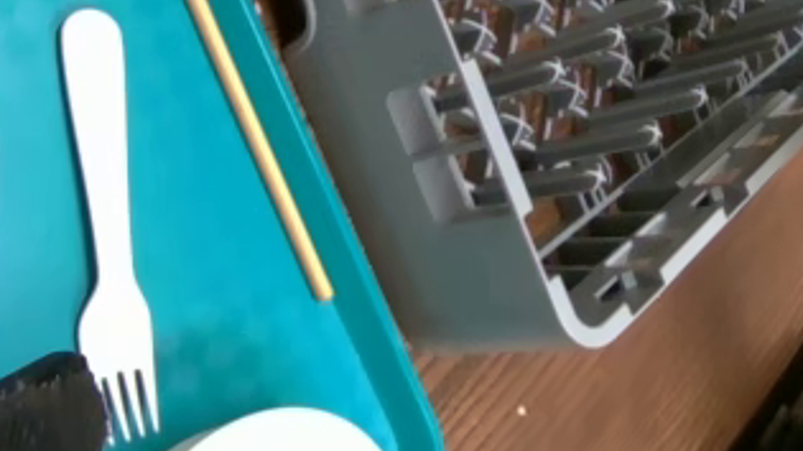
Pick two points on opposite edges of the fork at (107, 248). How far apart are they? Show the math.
Actual span ≈ 16.0 cm
Edge pixels: (86, 10), (125, 439)
Span in the image = √((125 - 86)² + (439 - 10)²) = 431 px
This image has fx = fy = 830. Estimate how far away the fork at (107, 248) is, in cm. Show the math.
Distance from the camera = focal length · actual span / span in the image = 830 · 16.0 / 431 = 30.8 cm
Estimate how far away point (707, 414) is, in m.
0.551
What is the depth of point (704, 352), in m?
0.560
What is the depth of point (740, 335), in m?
0.593
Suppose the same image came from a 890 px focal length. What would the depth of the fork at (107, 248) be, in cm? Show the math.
Distance from the camera = focal length · actual span / span in the image = 890 · 16.0 / 431 = 33.0 cm
